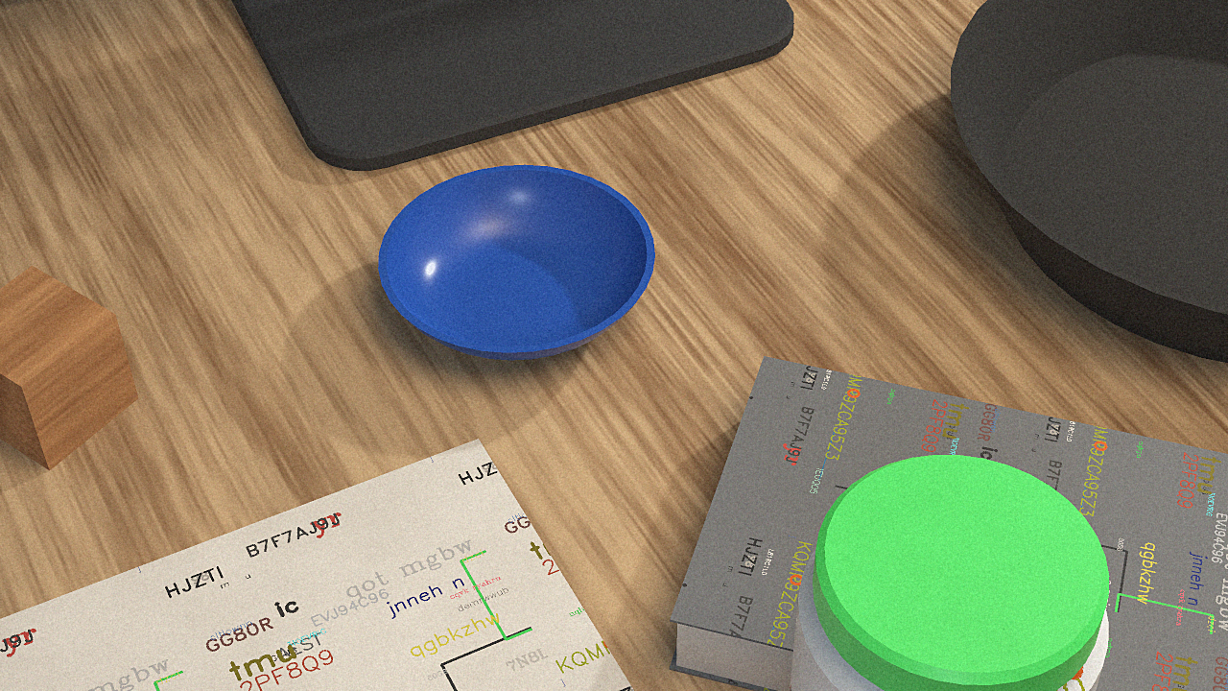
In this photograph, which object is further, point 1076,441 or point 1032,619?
point 1076,441

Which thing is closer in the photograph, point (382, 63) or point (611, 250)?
point (611, 250)

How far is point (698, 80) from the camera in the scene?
2.668ft

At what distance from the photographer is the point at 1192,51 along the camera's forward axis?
2.680 ft

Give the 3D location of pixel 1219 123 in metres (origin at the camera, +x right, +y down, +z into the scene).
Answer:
(0.248, -0.091, 0.783)

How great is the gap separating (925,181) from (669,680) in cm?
26.1

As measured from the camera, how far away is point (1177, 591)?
1.930 ft

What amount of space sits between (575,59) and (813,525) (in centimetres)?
27.9

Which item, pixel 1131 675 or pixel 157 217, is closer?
pixel 1131 675

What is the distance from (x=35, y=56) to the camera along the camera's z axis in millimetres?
830

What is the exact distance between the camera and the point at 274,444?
670mm

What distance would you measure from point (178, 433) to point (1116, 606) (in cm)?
32.3

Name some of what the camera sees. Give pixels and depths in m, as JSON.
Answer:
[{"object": "cube", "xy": [58, 368], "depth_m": 0.643}]

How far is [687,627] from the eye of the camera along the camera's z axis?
0.585 metres

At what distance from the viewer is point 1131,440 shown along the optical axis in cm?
63.2

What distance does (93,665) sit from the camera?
60.4cm

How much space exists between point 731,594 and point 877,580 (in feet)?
0.500

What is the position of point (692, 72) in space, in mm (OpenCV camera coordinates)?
(33, -115, 807)
